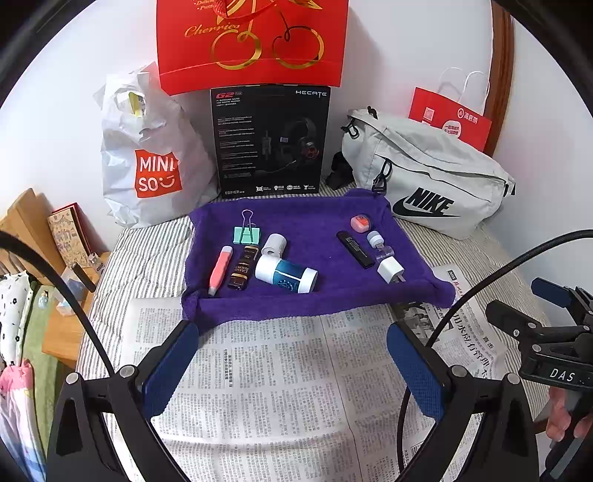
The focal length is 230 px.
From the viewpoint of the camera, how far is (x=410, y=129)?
33.3 centimetres

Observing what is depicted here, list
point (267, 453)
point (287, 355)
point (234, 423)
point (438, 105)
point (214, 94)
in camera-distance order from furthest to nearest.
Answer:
point (438, 105), point (214, 94), point (287, 355), point (234, 423), point (267, 453)

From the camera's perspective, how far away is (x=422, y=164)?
14.23 inches

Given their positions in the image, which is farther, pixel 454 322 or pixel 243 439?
pixel 454 322

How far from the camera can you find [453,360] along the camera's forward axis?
0.23 m

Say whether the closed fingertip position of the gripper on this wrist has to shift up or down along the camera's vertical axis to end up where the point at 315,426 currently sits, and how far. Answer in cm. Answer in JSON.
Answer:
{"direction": "down", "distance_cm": 13.7}

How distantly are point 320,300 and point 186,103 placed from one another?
1.444 ft

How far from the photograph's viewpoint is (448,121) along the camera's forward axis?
360 millimetres

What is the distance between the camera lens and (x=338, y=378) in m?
0.23

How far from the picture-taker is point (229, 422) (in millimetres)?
184

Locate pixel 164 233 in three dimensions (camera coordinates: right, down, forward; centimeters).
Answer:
(-24.2, -4.6, 38.1)

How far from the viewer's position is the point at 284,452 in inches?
6.43

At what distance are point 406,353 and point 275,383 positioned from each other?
18.0 centimetres

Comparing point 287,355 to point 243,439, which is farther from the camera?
point 287,355

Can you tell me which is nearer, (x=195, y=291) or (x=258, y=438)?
(x=258, y=438)

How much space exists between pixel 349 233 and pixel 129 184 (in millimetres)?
397

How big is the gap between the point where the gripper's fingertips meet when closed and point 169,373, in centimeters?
7.7

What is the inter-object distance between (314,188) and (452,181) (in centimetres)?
29.4

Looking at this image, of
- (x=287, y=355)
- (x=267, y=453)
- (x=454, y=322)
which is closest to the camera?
(x=267, y=453)

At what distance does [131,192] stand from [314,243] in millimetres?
338

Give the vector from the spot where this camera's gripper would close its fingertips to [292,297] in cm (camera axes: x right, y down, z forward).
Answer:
(0.1, 1.1, 12.8)

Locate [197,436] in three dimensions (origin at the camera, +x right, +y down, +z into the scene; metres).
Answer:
(-0.100, 0.187, 0.167)

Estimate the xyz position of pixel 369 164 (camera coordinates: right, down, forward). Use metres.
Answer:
(0.143, -0.176, 0.384)

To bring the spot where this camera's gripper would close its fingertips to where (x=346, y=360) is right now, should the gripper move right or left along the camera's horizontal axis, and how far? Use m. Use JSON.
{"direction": "right", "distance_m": 0.063}

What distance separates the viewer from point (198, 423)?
0.18 m

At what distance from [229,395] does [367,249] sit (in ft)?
0.97

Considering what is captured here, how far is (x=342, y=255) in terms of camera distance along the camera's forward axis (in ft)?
1.15
